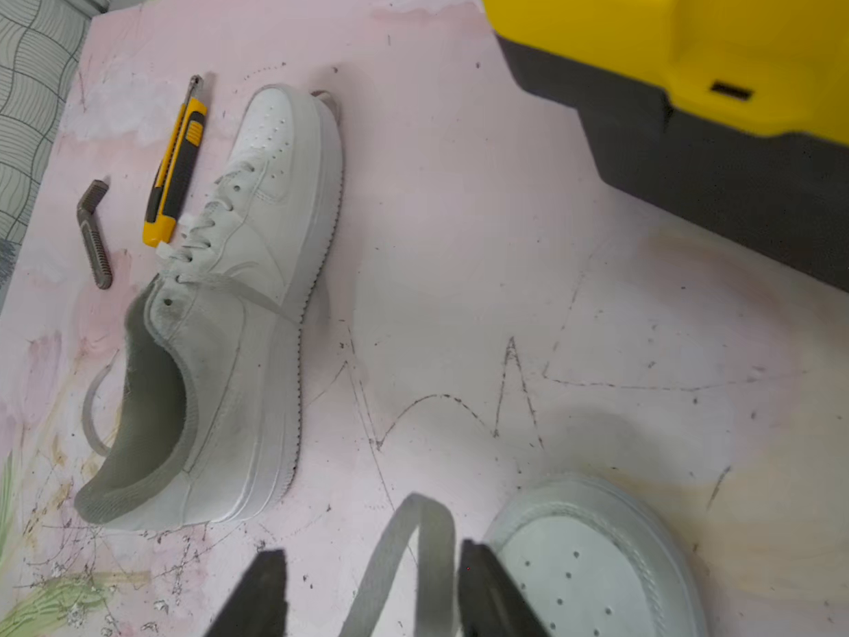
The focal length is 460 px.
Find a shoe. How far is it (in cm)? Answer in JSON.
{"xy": [203, 452], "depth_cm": 24.8}
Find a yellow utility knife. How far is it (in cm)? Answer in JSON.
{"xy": [189, 129], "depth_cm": 42.8}
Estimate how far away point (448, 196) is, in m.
0.287
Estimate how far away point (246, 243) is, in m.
0.276
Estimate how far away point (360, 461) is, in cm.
28.5
